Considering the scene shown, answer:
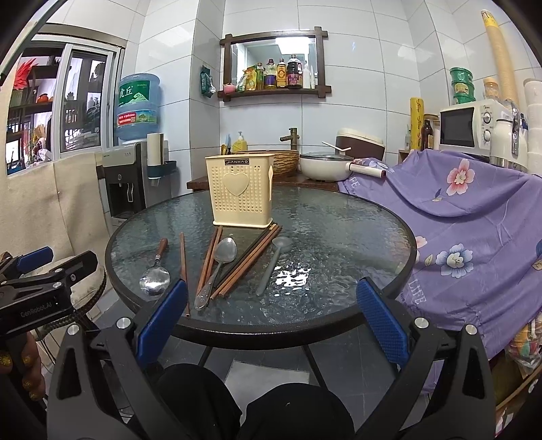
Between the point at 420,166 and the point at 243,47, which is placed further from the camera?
the point at 243,47

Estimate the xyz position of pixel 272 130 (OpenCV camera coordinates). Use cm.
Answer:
(1.1, -60.9, 134.7)

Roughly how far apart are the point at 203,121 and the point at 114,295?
1332mm

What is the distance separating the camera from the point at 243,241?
397 mm

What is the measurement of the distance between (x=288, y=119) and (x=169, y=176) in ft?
2.84

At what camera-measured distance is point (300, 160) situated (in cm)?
103.0

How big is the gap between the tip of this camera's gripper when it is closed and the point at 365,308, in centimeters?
6.1

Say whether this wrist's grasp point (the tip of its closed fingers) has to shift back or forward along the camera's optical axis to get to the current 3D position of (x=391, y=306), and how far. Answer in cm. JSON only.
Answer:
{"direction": "back", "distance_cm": 5.5}

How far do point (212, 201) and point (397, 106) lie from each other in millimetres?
1421

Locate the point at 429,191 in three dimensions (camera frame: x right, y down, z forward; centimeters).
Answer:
(68.8, -11.6, 70.6)

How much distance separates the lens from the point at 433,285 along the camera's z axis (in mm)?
495

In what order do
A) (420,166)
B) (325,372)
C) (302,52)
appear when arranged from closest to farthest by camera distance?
(325,372) < (420,166) < (302,52)

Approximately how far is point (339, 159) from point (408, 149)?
68.1cm

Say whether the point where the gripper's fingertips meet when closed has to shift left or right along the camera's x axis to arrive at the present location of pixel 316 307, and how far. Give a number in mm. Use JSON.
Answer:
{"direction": "right", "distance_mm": 53}

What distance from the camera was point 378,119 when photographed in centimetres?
117.5

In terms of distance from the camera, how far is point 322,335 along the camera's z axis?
198mm

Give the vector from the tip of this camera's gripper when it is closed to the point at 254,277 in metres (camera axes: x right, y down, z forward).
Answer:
(-0.025, 0.047, 0.159)

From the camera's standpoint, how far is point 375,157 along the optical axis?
1.06 meters

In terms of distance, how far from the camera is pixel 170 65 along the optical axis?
2.995 ft

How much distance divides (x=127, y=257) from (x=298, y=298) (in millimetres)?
319

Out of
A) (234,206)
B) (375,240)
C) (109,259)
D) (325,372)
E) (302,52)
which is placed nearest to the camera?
(109,259)

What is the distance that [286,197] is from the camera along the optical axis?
2.350 feet

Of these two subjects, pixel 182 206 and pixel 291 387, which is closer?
pixel 291 387

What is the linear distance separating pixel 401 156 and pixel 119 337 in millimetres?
1563

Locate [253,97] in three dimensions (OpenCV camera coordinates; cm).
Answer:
(-12.2, -85.1, 128.9)

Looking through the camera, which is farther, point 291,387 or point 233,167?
point 233,167

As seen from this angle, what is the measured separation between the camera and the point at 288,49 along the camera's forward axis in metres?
1.12
